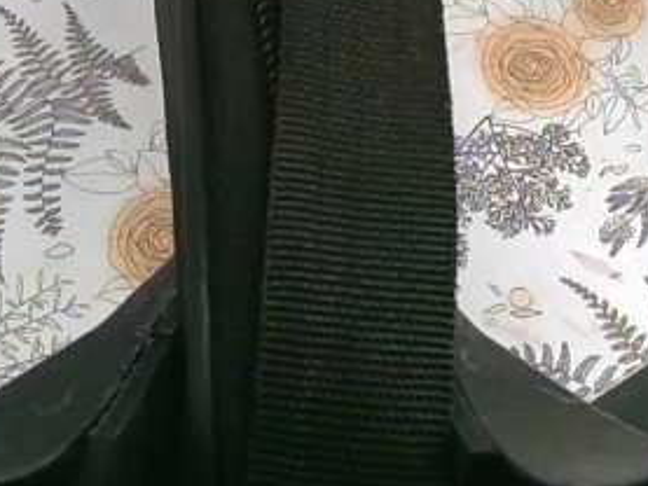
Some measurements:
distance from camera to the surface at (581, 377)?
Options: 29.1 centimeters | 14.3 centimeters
29.1 centimeters
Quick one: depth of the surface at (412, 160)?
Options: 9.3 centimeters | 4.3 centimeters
9.3 centimeters
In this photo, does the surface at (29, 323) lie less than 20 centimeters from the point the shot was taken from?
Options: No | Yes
No
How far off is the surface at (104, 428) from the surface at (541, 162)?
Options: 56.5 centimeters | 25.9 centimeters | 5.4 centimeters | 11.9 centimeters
25.9 centimeters
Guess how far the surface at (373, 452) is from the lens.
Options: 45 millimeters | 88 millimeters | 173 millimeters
88 millimeters
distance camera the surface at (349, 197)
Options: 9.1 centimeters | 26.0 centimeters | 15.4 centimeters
9.1 centimeters
